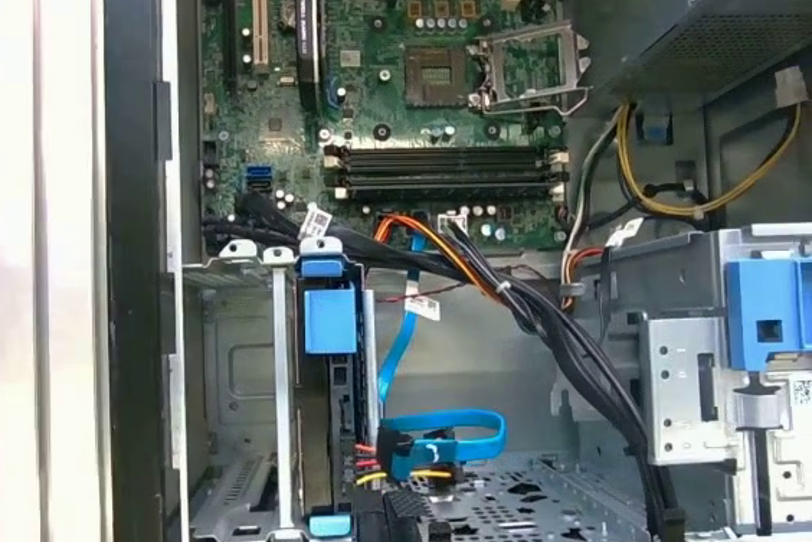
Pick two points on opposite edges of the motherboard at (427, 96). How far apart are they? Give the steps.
Physical size ~ 25.0 cm
Edges: (202, 95), (585, 97)
Size in the image = sqrt((585 - 202)**2 + (97 - 95)**2) = 383 px
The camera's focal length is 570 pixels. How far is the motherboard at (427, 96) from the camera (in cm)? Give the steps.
Distance = focal length * physical size / size in the image = 570 * 25.0 / 383 = 37.2 cm
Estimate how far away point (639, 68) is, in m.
0.33
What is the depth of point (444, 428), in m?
0.27
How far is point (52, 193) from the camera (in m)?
0.39
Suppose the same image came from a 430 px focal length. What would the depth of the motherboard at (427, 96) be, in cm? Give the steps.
Distance = focal length * physical size / size in the image = 430 * 25.0 / 383 = 28.1 cm
